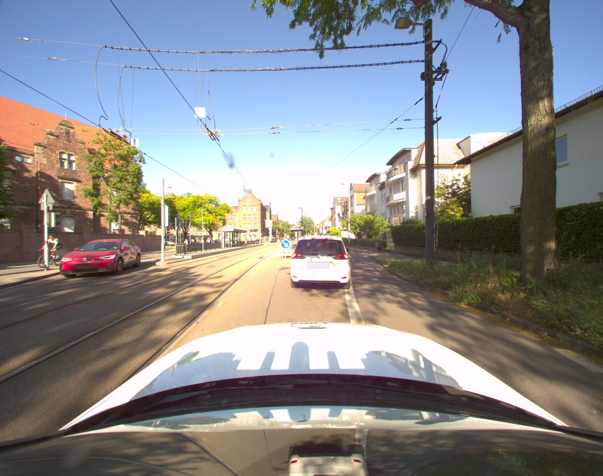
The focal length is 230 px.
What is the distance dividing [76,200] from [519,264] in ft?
149

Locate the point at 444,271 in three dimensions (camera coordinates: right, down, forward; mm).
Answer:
(4151, 1023, 6724)

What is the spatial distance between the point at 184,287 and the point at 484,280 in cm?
850

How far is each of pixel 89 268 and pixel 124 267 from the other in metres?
1.27

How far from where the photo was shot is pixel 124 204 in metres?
33.7

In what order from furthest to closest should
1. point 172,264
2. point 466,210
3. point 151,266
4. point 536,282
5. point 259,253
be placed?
point 259,253 > point 466,210 > point 172,264 > point 151,266 > point 536,282

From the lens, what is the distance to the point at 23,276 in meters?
9.67

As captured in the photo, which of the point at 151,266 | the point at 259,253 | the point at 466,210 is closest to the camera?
the point at 151,266

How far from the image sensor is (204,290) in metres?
6.76

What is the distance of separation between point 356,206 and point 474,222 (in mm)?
39817

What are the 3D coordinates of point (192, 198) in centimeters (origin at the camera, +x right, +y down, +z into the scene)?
(-2633, -868, 5221)

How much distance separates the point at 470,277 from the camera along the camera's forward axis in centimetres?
553

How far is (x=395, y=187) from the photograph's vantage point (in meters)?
28.2

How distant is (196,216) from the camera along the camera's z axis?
172ft

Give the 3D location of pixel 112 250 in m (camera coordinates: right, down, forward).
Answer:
(-9.09, 0.65, 10.64)

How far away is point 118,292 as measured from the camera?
22.6 ft

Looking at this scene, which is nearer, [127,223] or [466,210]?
[466,210]

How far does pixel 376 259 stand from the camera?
1532 centimetres

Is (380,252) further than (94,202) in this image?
No

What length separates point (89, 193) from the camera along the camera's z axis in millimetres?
29683

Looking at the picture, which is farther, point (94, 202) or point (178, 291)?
point (94, 202)

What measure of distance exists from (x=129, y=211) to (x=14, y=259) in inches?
1016

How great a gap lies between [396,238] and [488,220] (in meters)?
8.63
